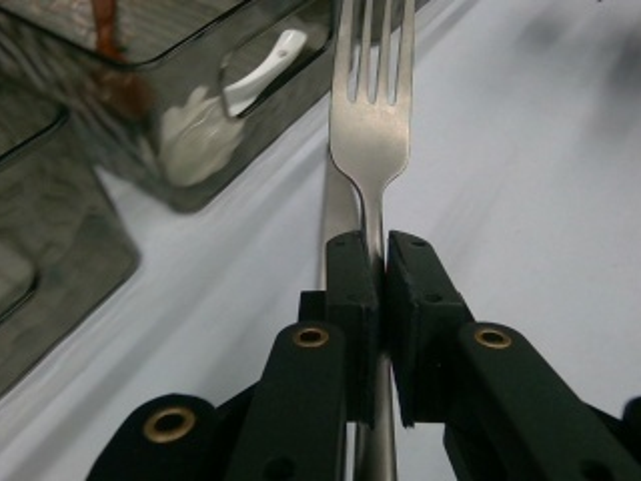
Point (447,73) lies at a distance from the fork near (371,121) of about 6.9 inches.
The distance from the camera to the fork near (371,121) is 5.1 inches.
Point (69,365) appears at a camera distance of 6.4 inches.
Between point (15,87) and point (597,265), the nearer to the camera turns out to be point (15,87).
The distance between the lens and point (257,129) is 8.3 inches.
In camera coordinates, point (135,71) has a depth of 5.6 inches.
